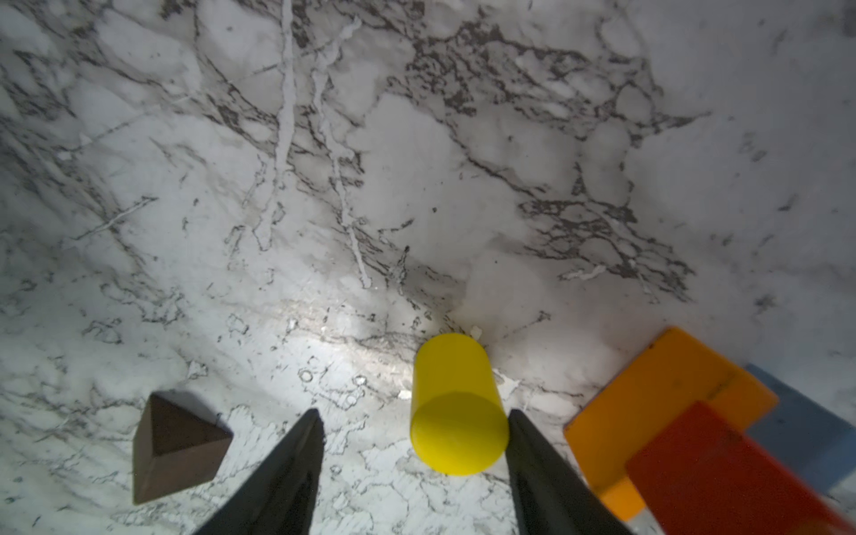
If you rotated the image a half turn, which side of the orange brick at (x=658, y=398) would the yellow cylinder at (x=456, y=417) be on, left or right?
=> Right.
Pulling a string tight with the yellow cylinder at (x=456, y=417) as the anchor and the red brick at (x=722, y=467) as the far end, which way does it stretch in the image, left or right?
=> Right.
